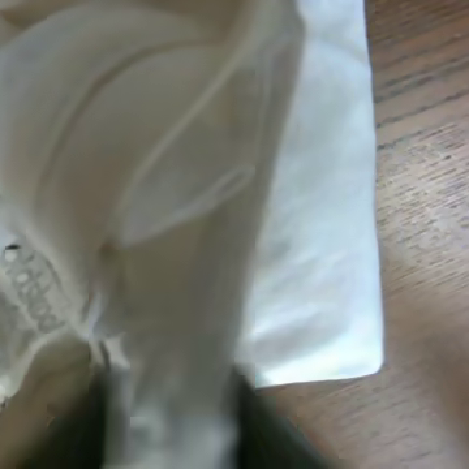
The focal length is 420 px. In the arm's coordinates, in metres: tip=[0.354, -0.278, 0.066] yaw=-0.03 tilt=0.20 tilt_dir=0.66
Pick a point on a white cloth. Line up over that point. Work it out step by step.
White cloth: at (95, 110)
Going straight down, the gripper lands at: (143, 265)
Gap right in the picture ~ -0.016 m
Gap up in the picture ~ 0.057 m
Picture right, in the arm's axes = (cos(yaw), sin(yaw)) = (cos(-0.03), sin(-0.03)) = (1.000, -0.030)
Picture up, in the arm's axes = (-sin(yaw), cos(yaw)) = (0.030, 1.000)
Move = gap right * picture right + gap up * picture up = -0.016 * (1.000, -0.030) + 0.057 * (0.030, 1.000) = (-0.014, 0.057) m
Target = tip + move = (0.354, -0.278) + (-0.014, 0.057) = (0.340, -0.221) m
Length of the move = sqrt((-0.014)**2 + 0.057**2) = 0.059 m
Lined up before the move (within 0.02 m)? 0.059 >= 0.02, so no
